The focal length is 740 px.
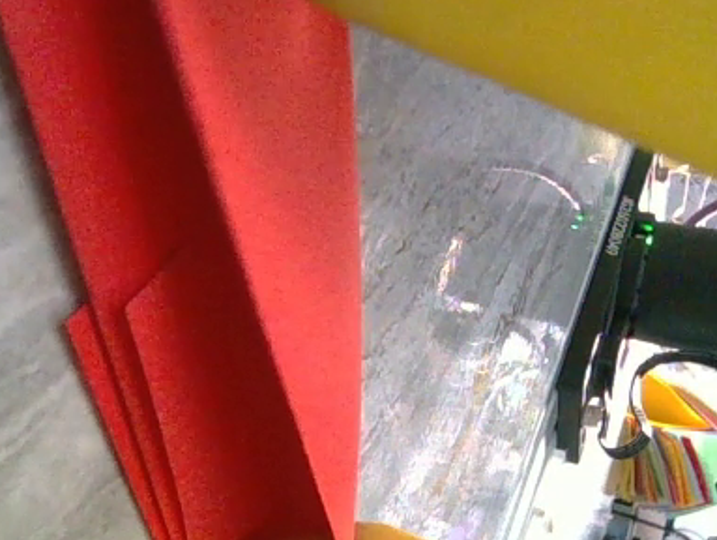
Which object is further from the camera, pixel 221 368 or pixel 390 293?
pixel 390 293

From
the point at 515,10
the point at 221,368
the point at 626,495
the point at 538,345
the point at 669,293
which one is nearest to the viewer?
the point at 515,10

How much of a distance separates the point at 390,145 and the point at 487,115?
47mm

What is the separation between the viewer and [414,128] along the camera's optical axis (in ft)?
0.376

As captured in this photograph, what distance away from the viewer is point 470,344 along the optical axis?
16.7 centimetres

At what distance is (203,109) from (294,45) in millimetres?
16

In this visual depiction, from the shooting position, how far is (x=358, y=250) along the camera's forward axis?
9.5 centimetres

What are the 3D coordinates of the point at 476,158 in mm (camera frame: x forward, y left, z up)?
(146, -23, 22)

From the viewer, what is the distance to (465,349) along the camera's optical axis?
0.541 ft

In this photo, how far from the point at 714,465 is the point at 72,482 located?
0.785m

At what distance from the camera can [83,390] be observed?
6.0 centimetres

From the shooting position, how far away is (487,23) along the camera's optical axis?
0.041 meters

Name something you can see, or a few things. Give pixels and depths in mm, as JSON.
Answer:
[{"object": "sheet", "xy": [251, 216], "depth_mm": 69}]

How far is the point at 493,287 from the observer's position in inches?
6.93

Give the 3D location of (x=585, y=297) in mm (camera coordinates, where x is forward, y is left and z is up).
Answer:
(328, -100, -12)

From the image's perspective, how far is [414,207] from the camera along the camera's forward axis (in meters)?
0.121

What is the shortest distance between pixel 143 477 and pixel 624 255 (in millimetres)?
324

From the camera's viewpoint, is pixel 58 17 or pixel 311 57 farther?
pixel 311 57
